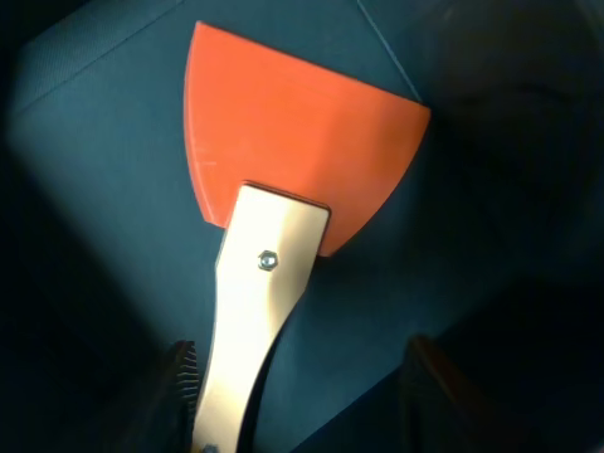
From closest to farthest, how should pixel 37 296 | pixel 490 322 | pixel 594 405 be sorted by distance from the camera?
pixel 594 405 < pixel 37 296 < pixel 490 322

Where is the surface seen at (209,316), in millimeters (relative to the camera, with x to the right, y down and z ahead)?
(-38, 37, 164)

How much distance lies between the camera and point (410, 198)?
17.7 centimetres

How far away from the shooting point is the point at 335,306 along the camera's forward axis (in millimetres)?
175

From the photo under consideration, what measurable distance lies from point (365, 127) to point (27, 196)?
132 mm

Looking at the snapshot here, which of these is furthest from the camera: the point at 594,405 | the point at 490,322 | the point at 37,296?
the point at 490,322

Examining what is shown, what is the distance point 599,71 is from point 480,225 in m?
0.088

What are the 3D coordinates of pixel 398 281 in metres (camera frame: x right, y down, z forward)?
(0.041, 0.024, 0.180)

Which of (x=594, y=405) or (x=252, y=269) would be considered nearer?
(x=594, y=405)

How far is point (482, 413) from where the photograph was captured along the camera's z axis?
6.7cm

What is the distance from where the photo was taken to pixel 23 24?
5.10 inches

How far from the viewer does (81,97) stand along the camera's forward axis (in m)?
0.146

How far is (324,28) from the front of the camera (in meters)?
0.164

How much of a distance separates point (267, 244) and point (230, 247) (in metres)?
0.013

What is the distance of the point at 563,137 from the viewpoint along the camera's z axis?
0.416 feet

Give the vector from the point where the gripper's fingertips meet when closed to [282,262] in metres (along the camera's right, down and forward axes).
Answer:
(0.000, -0.021, 0.057)

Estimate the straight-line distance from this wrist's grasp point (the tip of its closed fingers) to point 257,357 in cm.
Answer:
6.5

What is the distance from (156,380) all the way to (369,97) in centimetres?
13.1

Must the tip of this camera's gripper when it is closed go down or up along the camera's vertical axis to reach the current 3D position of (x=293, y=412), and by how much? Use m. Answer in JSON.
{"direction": "down", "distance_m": 0.045}

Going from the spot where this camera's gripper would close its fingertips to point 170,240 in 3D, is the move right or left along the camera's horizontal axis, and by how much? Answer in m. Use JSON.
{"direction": "left", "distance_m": 0.045}

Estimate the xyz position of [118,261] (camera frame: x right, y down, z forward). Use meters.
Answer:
(-0.072, 0.014, 0.155)

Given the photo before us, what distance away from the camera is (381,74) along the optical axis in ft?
0.558

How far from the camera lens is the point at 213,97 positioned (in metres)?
0.151

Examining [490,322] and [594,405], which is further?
[490,322]

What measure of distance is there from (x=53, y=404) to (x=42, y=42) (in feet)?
0.424

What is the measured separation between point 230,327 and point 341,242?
54 mm

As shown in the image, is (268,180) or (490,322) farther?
(490,322)
